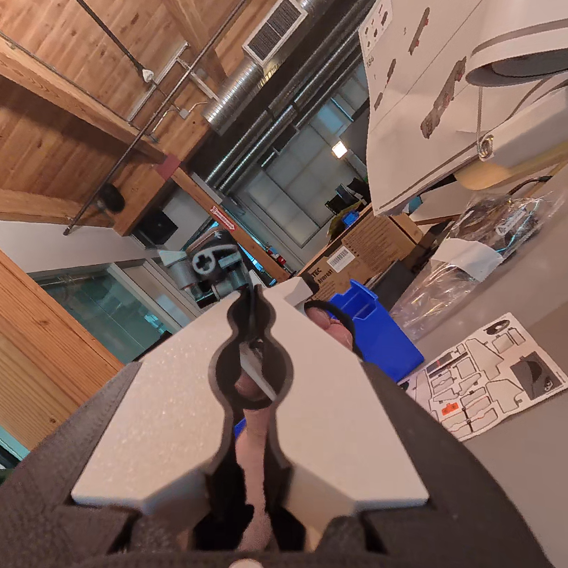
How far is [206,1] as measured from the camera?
4.230 meters

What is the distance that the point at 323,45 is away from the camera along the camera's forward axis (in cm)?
544.3

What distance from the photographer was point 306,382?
0.087m

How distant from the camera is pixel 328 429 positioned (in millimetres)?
75

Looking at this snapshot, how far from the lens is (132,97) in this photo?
4334 millimetres

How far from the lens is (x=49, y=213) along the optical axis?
396.7cm

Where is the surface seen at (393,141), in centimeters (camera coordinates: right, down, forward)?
(9.6, -12.4, 36.6)

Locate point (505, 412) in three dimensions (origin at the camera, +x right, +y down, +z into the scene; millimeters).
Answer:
(175, 106, 304)

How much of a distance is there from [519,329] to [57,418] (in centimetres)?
70.6

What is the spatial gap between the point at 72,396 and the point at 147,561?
68.7 cm

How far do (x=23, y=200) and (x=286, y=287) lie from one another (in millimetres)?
4538

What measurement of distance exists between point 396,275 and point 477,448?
1.327 feet

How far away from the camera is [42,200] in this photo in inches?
160.90

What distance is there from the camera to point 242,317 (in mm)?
122

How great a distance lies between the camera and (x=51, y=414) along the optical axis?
24.06 inches

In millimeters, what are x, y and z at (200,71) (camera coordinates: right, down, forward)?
(-1070, -2537, 4818)
